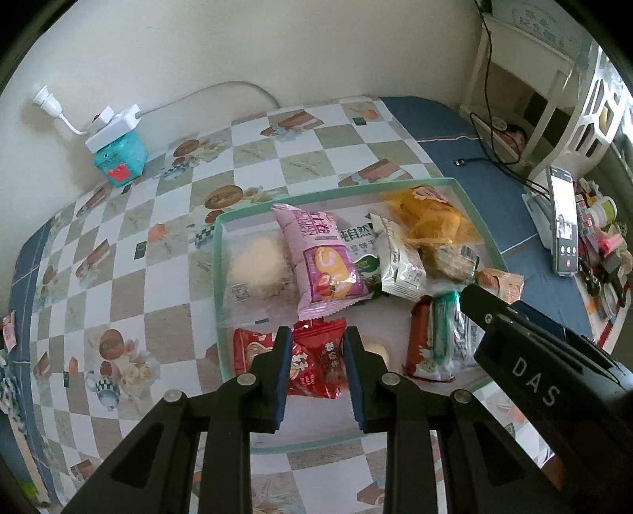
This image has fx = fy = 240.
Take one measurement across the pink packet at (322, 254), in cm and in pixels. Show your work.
Real size ≈ 8.6 cm
Edge pixels: (312, 211), (336, 311)
Size in pixels = sqrt((336 - 312)^2 + (311 - 211)^2) = 103 px
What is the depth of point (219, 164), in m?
0.321
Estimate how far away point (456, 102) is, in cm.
42.4
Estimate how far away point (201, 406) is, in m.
0.065
